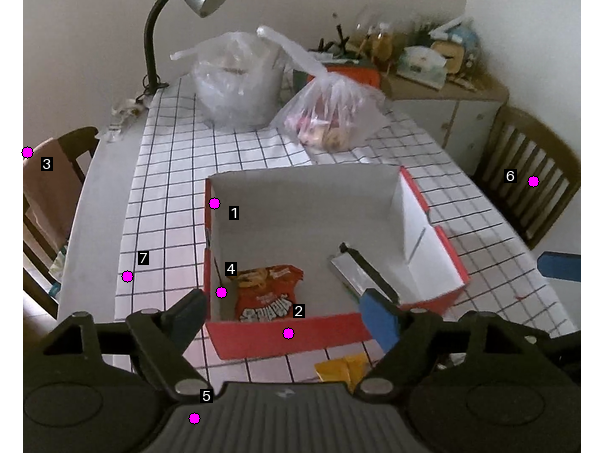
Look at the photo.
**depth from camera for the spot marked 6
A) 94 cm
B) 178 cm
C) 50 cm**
A)

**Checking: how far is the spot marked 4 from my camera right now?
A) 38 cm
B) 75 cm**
A)

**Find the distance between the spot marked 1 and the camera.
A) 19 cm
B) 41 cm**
B)

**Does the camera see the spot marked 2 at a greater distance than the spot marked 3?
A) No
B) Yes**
A)

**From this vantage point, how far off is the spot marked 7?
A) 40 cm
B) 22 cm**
A)

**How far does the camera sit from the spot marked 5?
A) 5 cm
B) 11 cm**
A)

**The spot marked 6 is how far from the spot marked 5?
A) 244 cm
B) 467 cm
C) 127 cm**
C)

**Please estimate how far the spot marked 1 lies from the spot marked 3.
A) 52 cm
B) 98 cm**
B)

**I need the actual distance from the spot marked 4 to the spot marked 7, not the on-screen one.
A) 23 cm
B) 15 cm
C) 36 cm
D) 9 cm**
B)

